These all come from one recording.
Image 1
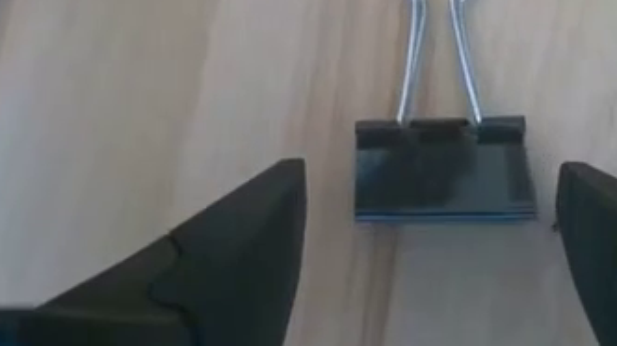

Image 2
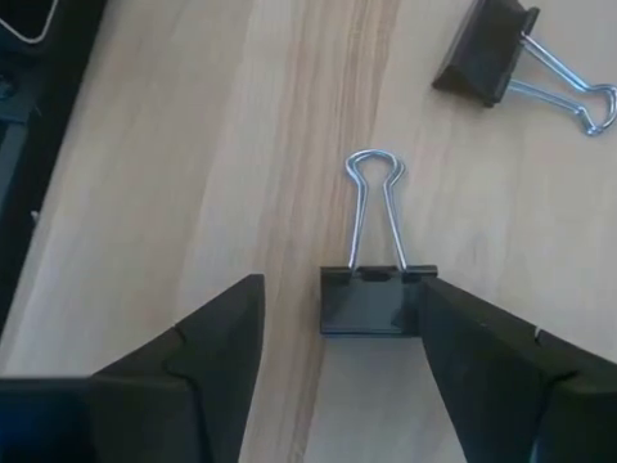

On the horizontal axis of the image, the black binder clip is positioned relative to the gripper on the right.
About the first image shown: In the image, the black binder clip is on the right.
